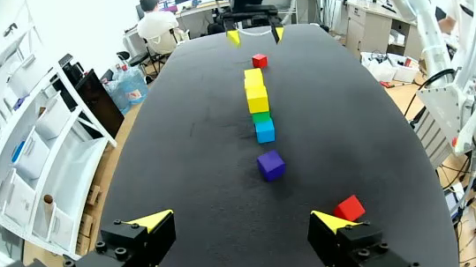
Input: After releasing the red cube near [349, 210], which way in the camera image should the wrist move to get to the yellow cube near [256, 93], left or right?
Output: left
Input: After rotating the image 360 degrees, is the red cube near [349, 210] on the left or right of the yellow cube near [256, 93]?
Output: right
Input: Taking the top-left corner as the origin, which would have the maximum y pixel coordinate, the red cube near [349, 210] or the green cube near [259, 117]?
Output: the red cube
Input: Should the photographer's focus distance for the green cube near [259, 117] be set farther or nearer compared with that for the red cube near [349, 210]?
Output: farther
